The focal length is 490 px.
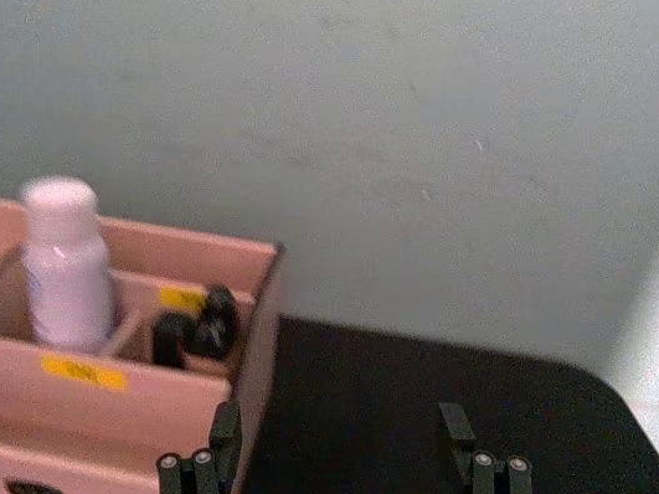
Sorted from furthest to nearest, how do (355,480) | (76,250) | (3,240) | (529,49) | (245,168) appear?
(245,168) → (529,49) → (3,240) → (355,480) → (76,250)

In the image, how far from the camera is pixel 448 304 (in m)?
0.509

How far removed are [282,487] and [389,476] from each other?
0.079m

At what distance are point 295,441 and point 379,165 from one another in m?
0.248

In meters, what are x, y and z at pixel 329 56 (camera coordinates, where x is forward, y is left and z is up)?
(0.413, 0.000, 0.160)

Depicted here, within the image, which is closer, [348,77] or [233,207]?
[348,77]

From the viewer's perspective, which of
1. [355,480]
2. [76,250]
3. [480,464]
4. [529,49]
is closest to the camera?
[480,464]

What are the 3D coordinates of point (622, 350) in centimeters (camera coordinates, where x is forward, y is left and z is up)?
(51.7, -30.9, -11.0)

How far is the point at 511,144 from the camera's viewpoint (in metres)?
0.433

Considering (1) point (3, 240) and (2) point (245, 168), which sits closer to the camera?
(1) point (3, 240)

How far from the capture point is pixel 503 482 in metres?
0.130

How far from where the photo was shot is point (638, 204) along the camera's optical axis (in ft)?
1.468

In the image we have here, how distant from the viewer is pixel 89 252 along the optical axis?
0.268 metres

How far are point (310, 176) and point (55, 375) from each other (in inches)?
10.73

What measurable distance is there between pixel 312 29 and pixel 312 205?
15.5cm

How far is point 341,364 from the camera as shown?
46.1cm

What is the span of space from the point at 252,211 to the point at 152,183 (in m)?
0.103

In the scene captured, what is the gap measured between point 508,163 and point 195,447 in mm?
345

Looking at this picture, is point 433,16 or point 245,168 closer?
point 433,16

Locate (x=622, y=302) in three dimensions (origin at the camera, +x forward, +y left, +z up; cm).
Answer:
(49.2, -29.3, -5.5)

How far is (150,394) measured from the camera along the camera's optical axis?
0.887 ft

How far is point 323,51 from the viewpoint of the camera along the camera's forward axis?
412 millimetres

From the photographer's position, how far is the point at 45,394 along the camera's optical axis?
0.919 feet
